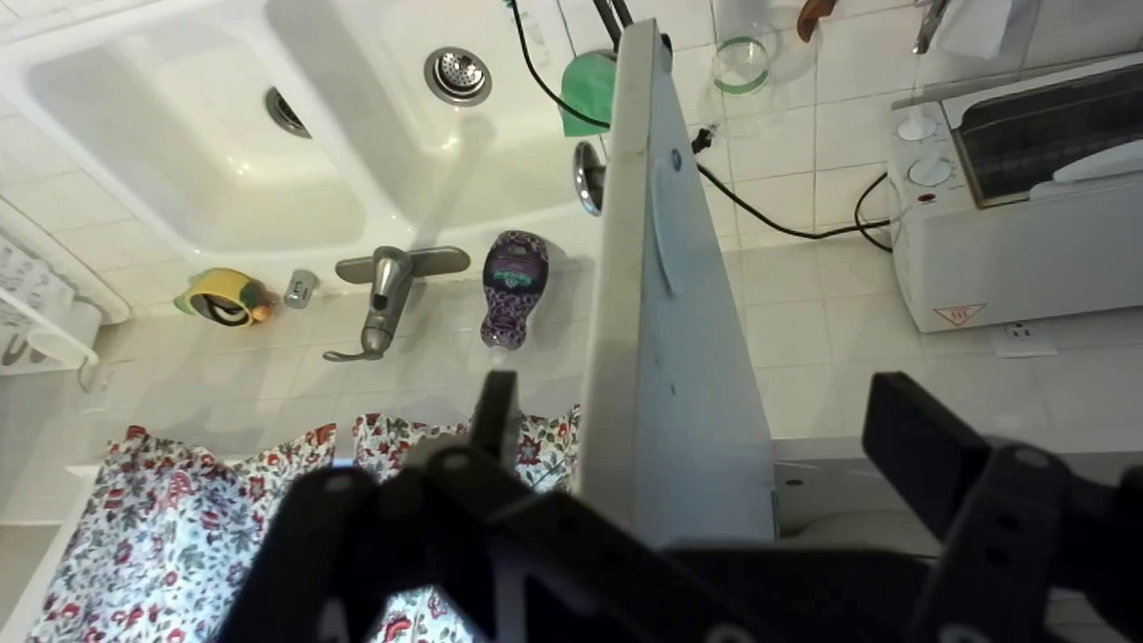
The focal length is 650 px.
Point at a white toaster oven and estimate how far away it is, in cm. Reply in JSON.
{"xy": [1009, 241], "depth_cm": 70.2}
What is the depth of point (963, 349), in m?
0.858
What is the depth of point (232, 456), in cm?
110.3
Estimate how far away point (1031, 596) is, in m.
0.078
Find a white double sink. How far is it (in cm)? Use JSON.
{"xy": [339, 134], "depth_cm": 97.6}
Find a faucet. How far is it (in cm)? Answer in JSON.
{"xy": [384, 299], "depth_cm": 92.1}
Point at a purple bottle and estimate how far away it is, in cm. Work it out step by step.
Position in the image: (513, 286)
Edge pixels: (484, 288), (543, 293)
Size in the image = sqrt((543 - 484)^2 + (293 - 288)^2) = 59 px
Real size ≈ 9.1 cm
Distance from the camera = focal length * real size / size in the image = 650 * 9.1 / 59 = 100.3 cm
